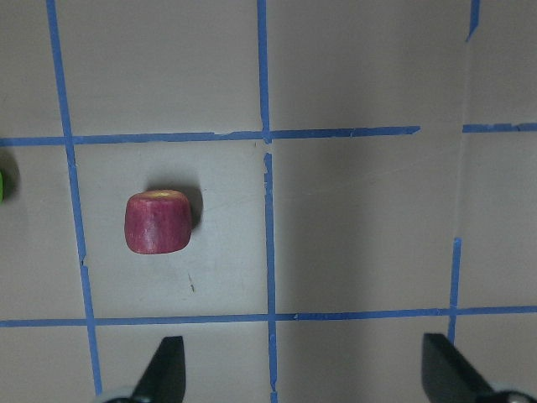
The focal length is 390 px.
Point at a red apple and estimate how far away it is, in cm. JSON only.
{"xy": [157, 214], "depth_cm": 42.6}
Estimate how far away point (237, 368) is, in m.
0.533
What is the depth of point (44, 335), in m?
0.522
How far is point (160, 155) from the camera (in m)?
0.475
